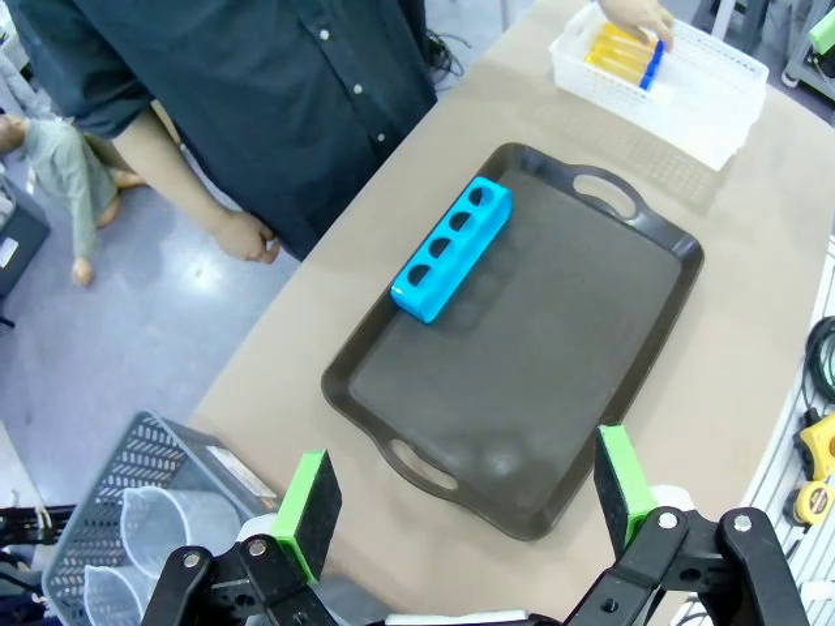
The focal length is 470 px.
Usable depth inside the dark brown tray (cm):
2.5
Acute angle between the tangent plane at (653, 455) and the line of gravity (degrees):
90
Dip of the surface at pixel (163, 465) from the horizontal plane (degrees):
87
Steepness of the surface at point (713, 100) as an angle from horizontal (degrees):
7
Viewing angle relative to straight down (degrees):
22
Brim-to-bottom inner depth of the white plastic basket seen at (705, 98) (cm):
7.3
